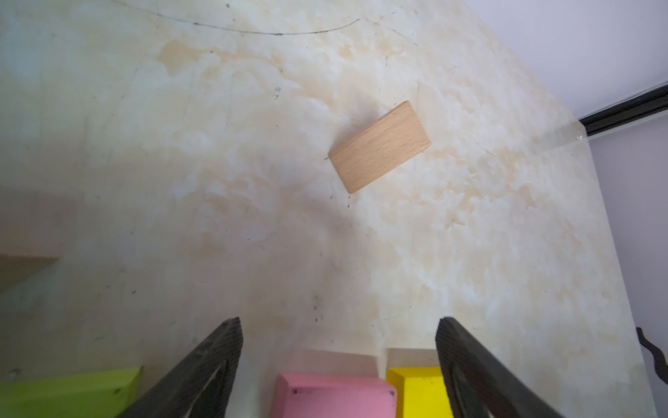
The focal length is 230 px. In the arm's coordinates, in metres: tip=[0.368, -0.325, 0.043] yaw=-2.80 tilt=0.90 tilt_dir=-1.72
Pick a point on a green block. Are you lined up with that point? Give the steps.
Green block: at (69, 391)
Where the gripper would land, going straight down: (306, 321)
Error right in the picture ≈ -0.081 m
Error up in the picture ≈ -0.009 m
Picture right, in the arm's axes = (cos(yaw), sin(yaw)) = (cos(-2.80), sin(-2.80)) = (-0.942, -0.335)
Picture up, in the arm's axes = (-sin(yaw), cos(yaw)) = (0.335, -0.942)
Move = error right × picture right + error up × picture up = -0.081 × (-0.942, -0.335) + (-0.009) × (0.335, -0.942) = (0.073, 0.036) m
Goal = tip + move = (0.368, -0.325) + (0.073, 0.036) = (0.441, -0.289) m
Distance to move = √(0.073² + 0.036²) = 0.081 m
Lined up (within 0.02 m)? 0.081 ≥ 0.02, so no
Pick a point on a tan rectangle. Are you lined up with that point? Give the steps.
Tan rectangle: at (379, 146)
Where the gripper would land, going straight down: (306, 321)
Error right in the picture ≈ 0.034 m
Error up in the picture ≈ 0.092 m
Picture right, in the arm's axes = (cos(yaw), sin(yaw)) = (cos(-2.80), sin(-2.80)) = (-0.942, -0.335)
Picture up, in the arm's axes = (-sin(yaw), cos(yaw)) = (0.335, -0.942)
Move = error right × picture right + error up × picture up = 0.034 × (-0.942, -0.335) + 0.092 × (0.335, -0.942) = (-0.001, -0.098) m
Goal = tip + move = (0.368, -0.325) + (-0.001, -0.098) = (0.367, -0.423) m
Distance to move = √((-0.001)² + (-0.098)²) = 0.098 m
Lined up (within 0.02 m)? 0.098 ≥ 0.02, so no
